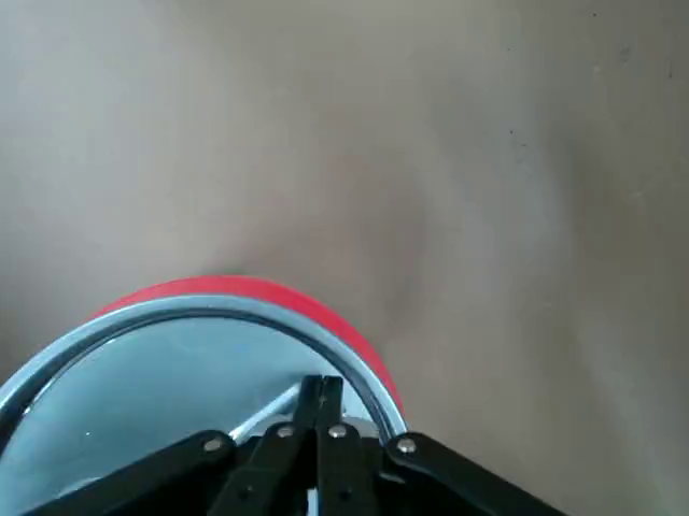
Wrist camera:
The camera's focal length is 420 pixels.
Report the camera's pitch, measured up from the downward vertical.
Around 9°.

